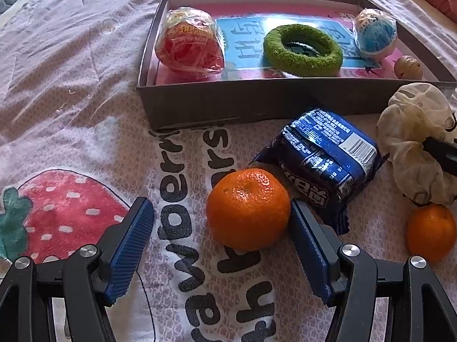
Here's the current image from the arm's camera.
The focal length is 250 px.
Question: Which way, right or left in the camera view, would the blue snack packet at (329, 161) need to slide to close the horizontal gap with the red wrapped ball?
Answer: Left.

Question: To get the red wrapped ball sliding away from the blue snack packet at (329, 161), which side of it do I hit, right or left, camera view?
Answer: Right.

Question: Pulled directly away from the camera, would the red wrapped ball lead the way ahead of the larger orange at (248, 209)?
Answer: Yes.

